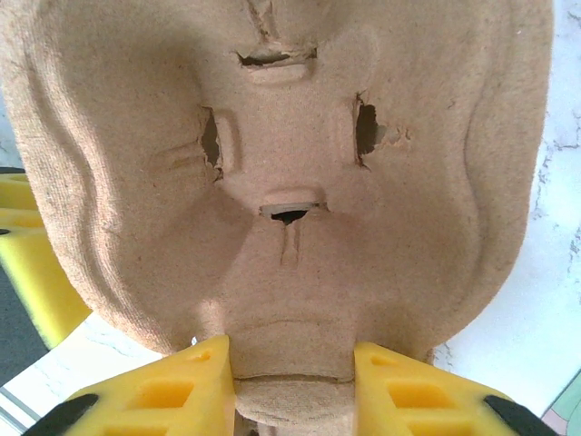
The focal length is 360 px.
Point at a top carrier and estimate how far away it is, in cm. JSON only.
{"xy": [290, 163], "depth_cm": 12.4}
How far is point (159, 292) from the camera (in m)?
0.093
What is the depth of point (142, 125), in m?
0.091
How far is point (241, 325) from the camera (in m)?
0.090
